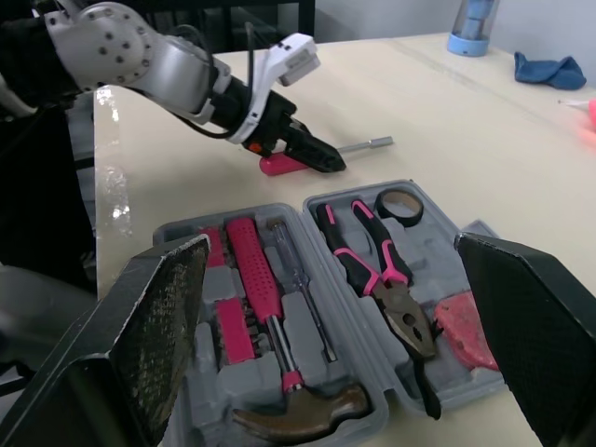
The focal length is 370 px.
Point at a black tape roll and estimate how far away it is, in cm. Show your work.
Location: (389, 196)
Opposite edges: (377, 197), (421, 215)
Size in the image = sqrt((421 - 377)^2 + (215 - 197)^2) = 48 px
Actual size ≈ 4.2 cm
Depth = focal length * actual size / size in the image = 370 * 4.2 / 48 = 32.4 cm
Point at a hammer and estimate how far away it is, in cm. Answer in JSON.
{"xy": [311, 416], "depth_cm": 19.7}
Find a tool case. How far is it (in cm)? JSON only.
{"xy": [373, 360], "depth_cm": 22.2}
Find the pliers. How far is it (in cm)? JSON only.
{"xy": [404, 316], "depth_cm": 24.8}
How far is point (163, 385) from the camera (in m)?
0.069
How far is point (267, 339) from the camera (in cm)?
23.4
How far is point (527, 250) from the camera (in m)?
0.078
